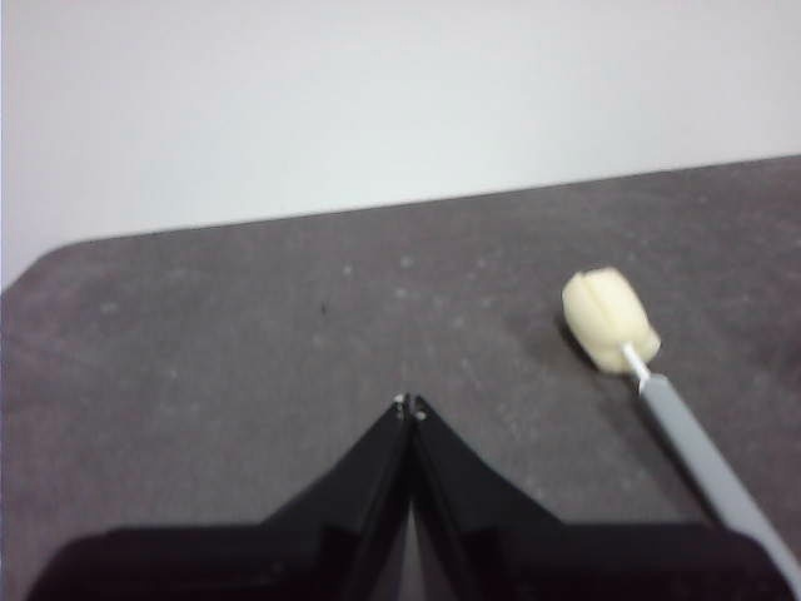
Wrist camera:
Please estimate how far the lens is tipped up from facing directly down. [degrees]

62

